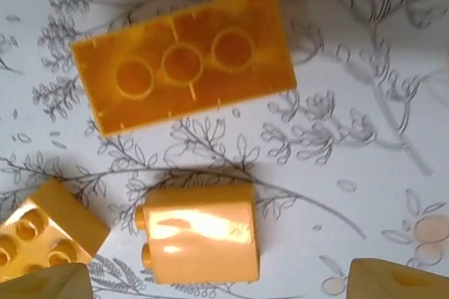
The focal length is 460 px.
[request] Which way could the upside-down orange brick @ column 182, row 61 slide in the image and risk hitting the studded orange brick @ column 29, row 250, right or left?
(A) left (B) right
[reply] (A) left
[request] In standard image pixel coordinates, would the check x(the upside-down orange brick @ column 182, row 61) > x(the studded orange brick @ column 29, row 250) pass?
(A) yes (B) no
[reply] (A) yes
